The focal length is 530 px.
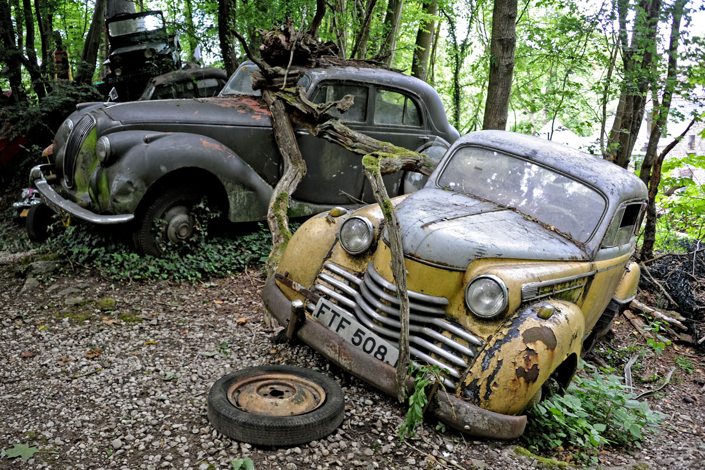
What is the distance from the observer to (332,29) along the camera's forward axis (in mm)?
10305

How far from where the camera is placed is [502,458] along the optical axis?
3049 millimetres

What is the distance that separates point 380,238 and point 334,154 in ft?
9.78

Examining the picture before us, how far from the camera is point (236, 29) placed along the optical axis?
28.8ft

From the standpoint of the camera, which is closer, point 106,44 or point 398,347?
point 398,347

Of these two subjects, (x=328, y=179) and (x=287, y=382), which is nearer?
(x=287, y=382)

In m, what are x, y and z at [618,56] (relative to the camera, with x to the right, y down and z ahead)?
(5.82, -3.90, 11.67)

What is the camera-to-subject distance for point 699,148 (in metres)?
16.0

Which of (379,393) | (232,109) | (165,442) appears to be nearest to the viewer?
(165,442)

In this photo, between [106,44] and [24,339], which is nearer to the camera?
[24,339]

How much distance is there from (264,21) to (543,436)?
7.41m

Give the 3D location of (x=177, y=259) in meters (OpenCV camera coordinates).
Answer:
(-1.83, 0.25, 5.58)

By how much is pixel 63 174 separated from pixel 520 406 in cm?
533

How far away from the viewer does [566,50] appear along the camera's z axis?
29.7ft

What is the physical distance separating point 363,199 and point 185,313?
2.83 m

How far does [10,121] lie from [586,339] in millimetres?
8255

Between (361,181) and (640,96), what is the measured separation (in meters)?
3.91

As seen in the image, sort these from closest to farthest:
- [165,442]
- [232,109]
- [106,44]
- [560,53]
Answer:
[165,442], [232,109], [560,53], [106,44]

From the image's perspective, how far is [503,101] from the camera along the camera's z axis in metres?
7.28

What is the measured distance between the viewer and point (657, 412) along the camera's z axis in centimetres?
414

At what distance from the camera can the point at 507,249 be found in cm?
344

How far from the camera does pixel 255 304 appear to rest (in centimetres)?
520

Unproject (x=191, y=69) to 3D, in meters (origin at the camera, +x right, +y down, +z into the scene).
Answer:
(-2.86, -2.95, 9.48)
